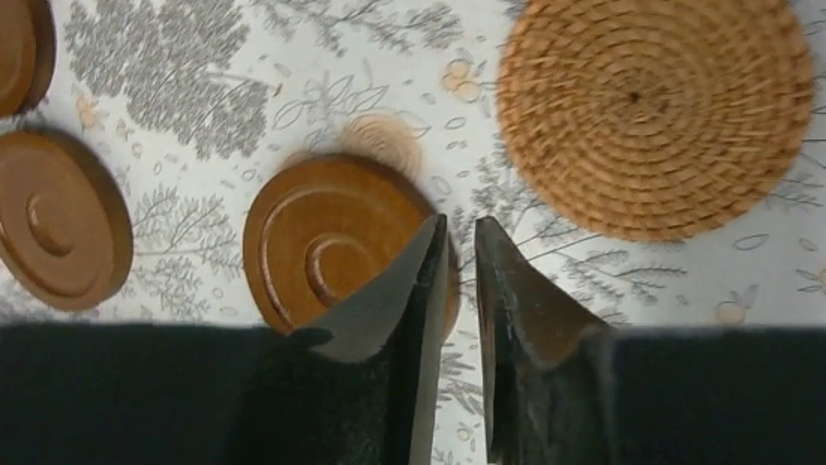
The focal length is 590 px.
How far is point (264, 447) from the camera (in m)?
0.030
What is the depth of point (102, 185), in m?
0.313
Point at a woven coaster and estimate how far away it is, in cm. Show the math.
Pixel: (657, 68)
Edges: (498, 91), (811, 91)
Apparent size = 811 - 498 = 313 px
Real size ≈ 10.6 cm
Depth = focal length * real size / apparent size = 590 * 10.6 / 313 = 20.0 cm
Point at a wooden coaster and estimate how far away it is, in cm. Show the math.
Pixel: (54, 207)
Edges: (13, 132), (98, 302)
Apparent size = sqrt((98 - 13)^2 + (302 - 132)^2) = 190 px
Real size ≈ 10.6 cm
Depth = focal length * real size / apparent size = 590 * 10.6 / 190 = 32.9 cm
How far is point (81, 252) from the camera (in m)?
0.330
